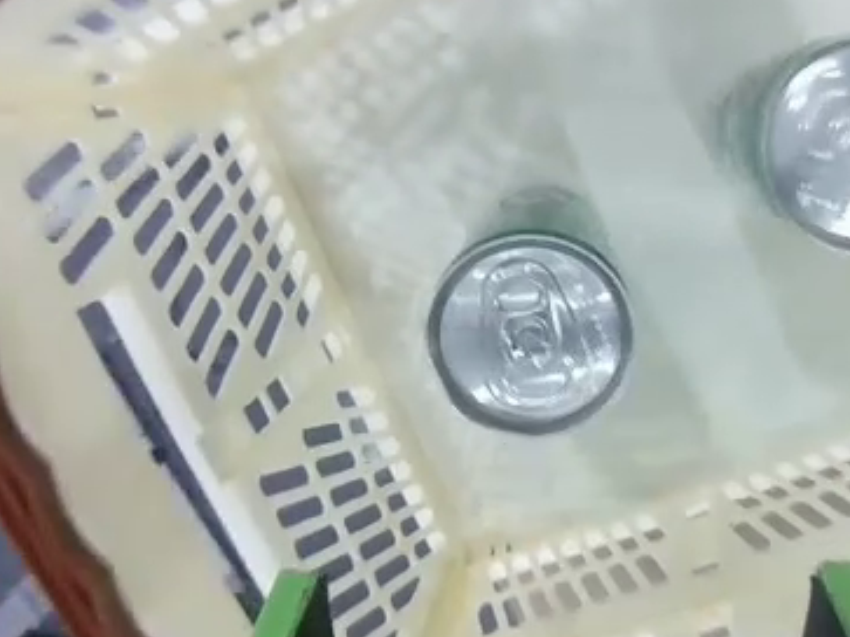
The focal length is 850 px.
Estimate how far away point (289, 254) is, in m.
0.32
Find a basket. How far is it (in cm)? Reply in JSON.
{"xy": [176, 144], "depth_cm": 26.4}
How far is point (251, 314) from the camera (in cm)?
27.7
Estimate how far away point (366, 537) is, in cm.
29.9
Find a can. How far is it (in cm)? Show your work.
Location: (532, 317)
Endpoints: (487, 234), (575, 423)
Size in the image = √((575 − 487)² + (423 − 234)²) = 208 px
True size ≈ 5.1 cm
Distance = focal length × true size / size in the image = 850 × 5.1 / 208 = 20.8 cm
